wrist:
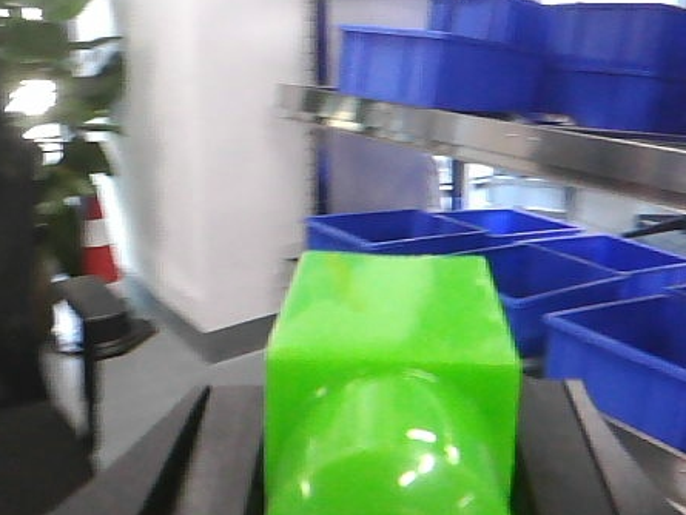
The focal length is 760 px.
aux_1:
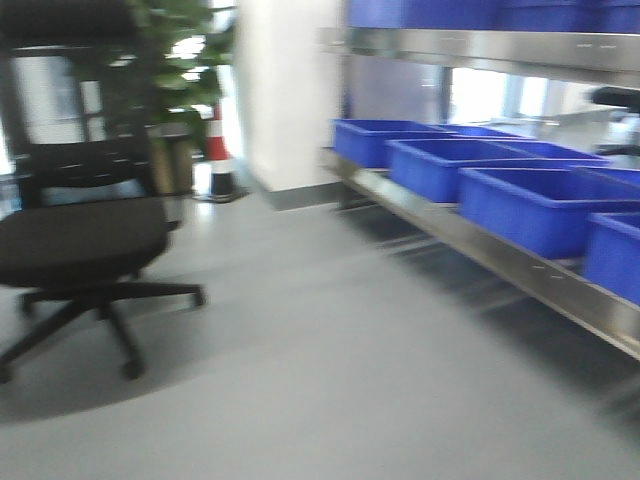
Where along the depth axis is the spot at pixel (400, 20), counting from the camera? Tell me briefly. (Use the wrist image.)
It's roughly 233 centimeters from the lens.

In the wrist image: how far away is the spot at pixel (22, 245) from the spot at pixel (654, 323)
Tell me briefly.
It's about 139 centimeters.

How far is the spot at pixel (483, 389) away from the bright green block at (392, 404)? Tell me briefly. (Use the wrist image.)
1 centimeter

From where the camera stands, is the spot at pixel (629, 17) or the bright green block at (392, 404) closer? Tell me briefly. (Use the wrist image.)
I'd say the bright green block at (392, 404).

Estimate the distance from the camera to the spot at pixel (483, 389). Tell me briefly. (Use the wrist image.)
It's 9 centimeters away.

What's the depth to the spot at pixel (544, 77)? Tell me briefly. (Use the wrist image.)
It's 192 centimeters away.

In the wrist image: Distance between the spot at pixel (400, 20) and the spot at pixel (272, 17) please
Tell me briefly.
approx 44 centimeters

